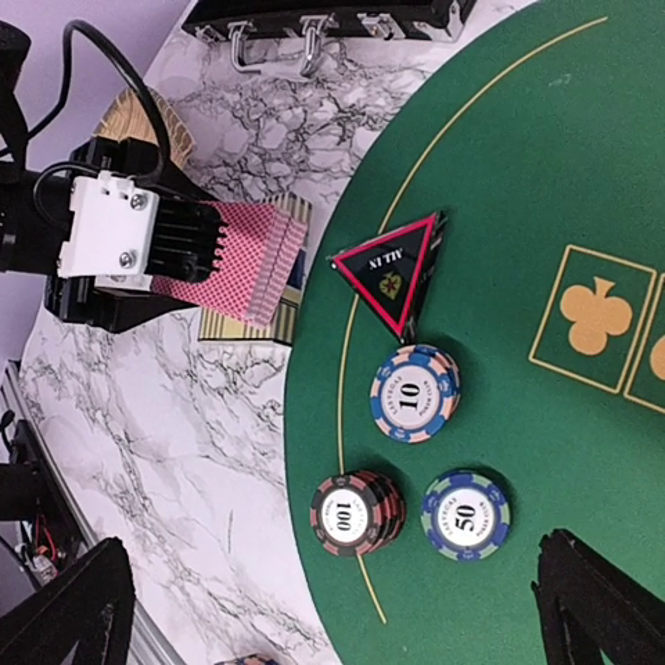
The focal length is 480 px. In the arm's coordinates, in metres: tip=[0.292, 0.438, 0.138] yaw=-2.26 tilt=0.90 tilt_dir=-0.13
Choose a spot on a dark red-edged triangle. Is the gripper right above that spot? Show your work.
Dark red-edged triangle: pixel (388, 269)
Going straight down, the gripper lands at: (488, 509)
Offset right in the picture ≈ -0.041 m
Offset up in the picture ≈ 0.115 m
Picture right, in the arm's axes = (cos(yaw), sin(yaw)) = (cos(-2.26), sin(-2.26)) = (-0.636, -0.772)
Picture up, in the arm's axes = (-sin(yaw), cos(yaw)) = (0.772, -0.636)
Move = offset right × picture right + offset up × picture up = -0.041 × (-0.636, -0.772) + 0.115 × (0.772, -0.636) = (0.115, -0.041) m
Goal = tip + move = (0.292, 0.438) + (0.115, -0.041) = (0.407, 0.397) m
Length of the move = √(0.115² + (-0.041)²) = 0.122 m
Lined up (within 0.02 m)? 0.122 ≥ 0.02, so no
